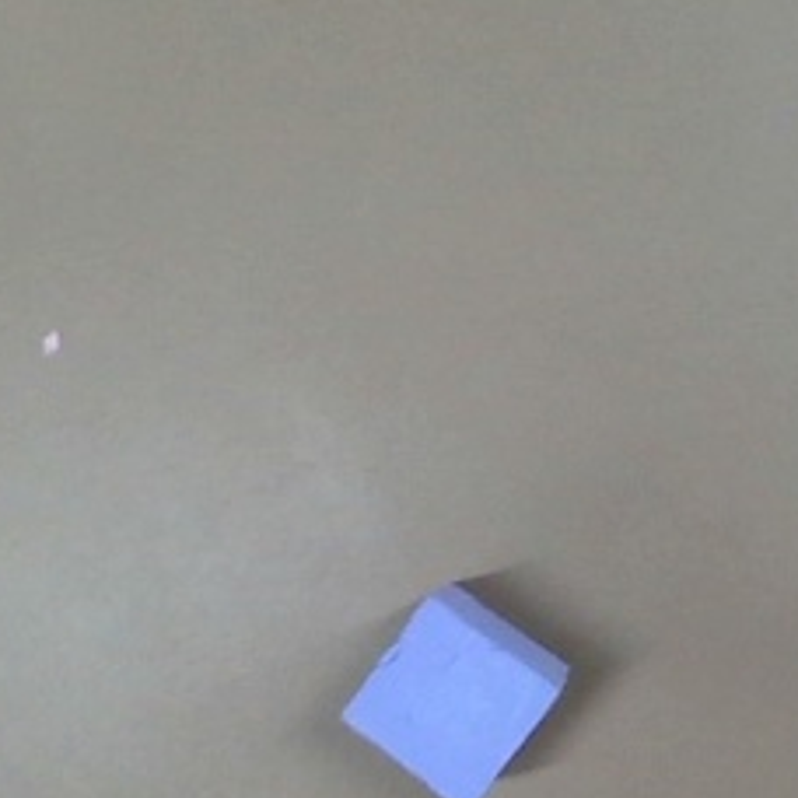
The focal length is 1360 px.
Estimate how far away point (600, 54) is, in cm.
53.5
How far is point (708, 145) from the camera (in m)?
0.533
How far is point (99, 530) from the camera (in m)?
0.572
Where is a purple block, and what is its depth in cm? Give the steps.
Pixel: (460, 694)
Edge pixels: (391, 649), (521, 744)
Size in the image = √((521 - 391)² + (744 - 649)²) = 161 px
Physical size ≈ 5.9 cm
Distance from the camera = focal length · physical size / size in the image = 1360 · 5.9 / 161 = 49.8 cm
